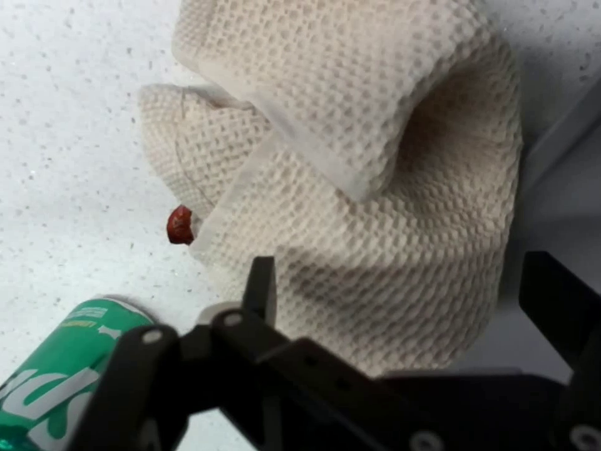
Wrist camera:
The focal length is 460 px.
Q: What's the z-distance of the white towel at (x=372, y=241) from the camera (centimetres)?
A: Roughly 15.7 centimetres.
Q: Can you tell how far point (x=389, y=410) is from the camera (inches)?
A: Depth: 3.0 inches.
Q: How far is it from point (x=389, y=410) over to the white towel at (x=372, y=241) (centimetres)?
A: I'd say 8.6 centimetres.
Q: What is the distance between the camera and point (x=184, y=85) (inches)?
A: Point (x=184, y=85) sits about 8.2 inches away.
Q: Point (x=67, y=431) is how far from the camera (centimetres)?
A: It's roughly 19.2 centimetres from the lens.
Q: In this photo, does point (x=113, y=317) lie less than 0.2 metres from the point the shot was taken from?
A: No
